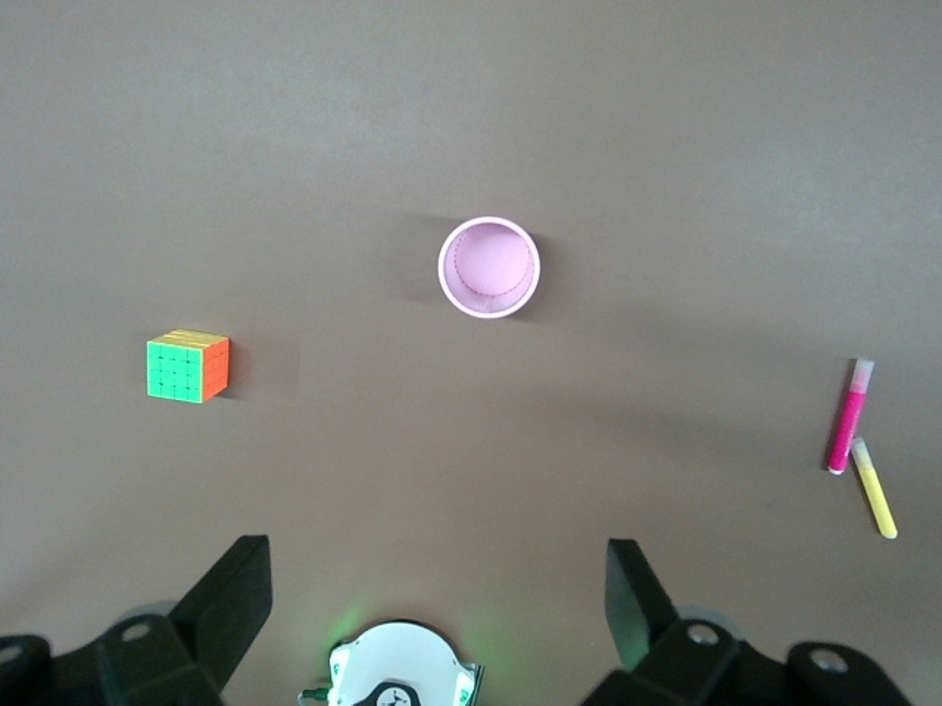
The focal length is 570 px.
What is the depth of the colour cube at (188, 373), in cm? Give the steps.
Actual span ≈ 7.7 cm
Opposite edges: (188, 331), (188, 400)
Span in the image = 400 - 331 = 69 px
Distance from the camera = focal length * actual span / span in the image = 570 * 7.7 / 69 = 63.6 cm
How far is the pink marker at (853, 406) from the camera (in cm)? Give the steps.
Actual span ≈ 13.2 cm
Opposite edges: (834, 474), (867, 359)
Span in the image = sqrt((867 - 834)^2 + (474 - 359)^2) = 120 px
Distance from the camera = focal length * actual span / span in the image = 570 * 13.2 / 120 = 62.7 cm
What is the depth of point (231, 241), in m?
0.613
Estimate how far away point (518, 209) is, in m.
0.587
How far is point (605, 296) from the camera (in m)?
0.604
